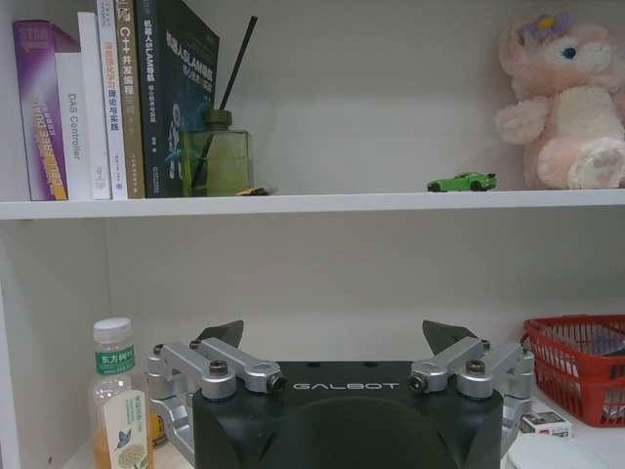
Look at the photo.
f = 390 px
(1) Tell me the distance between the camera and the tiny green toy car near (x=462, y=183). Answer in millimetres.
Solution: 469 mm.
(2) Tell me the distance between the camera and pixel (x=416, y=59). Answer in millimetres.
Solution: 642 mm.
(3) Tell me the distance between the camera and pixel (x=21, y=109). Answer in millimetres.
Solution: 442 mm.
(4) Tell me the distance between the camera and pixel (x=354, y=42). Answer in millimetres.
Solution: 632 mm.
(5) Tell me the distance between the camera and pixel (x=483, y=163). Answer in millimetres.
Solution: 669 mm.
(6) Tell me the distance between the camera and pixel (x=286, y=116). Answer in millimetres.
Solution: 639 mm.
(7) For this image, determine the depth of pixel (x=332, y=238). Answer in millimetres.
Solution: 666 mm.
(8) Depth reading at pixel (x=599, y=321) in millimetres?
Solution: 707 mm.
